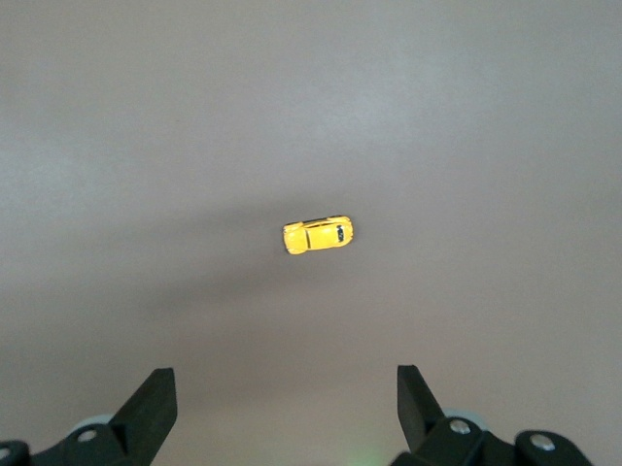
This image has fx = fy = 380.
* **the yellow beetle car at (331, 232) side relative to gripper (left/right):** Right
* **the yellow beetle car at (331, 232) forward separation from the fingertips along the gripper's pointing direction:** 0.413 m
